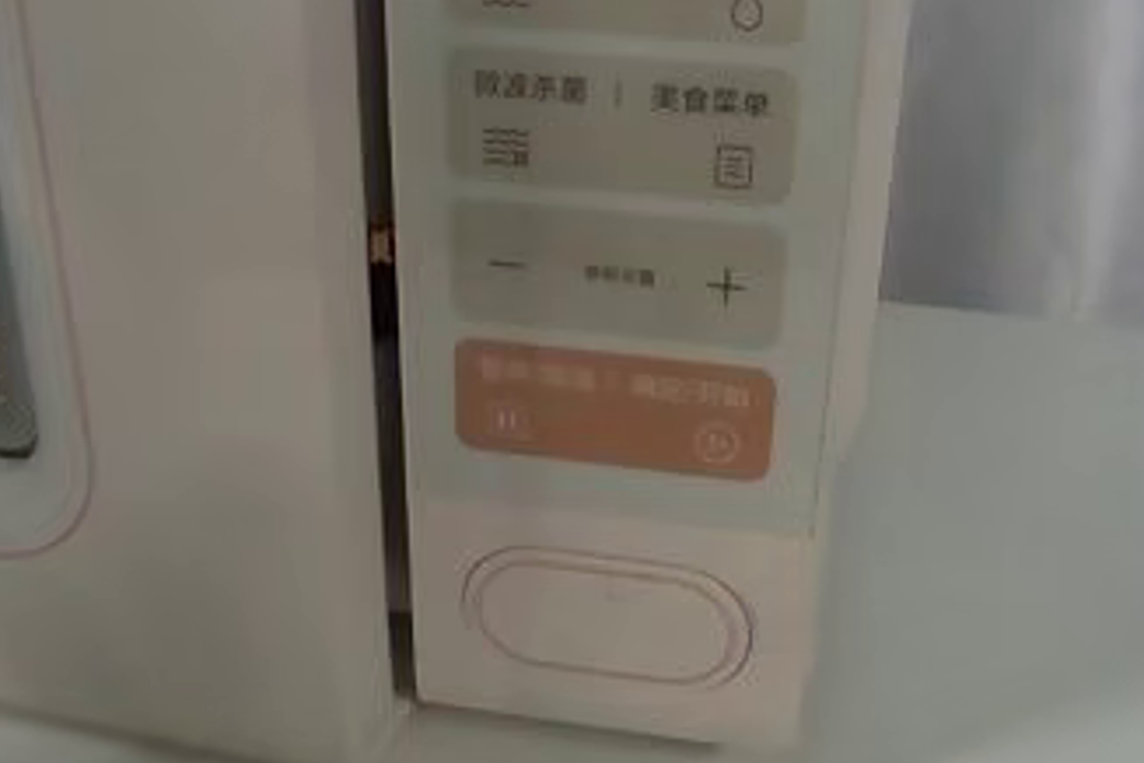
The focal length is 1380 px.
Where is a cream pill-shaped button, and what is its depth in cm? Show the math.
Position in the image: (606, 614)
Edge pixels: (465, 601), (750, 635)
Span in the image = sqrt((750 - 465)**2 + (635 - 601)**2) = 287 px
True span ~ 5.7 cm
Depth = focal length * true span / span in the image = 1380 * 5.7 / 287 = 27.4 cm
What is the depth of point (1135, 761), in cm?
30.5
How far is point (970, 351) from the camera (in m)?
0.489
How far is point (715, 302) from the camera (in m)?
0.239
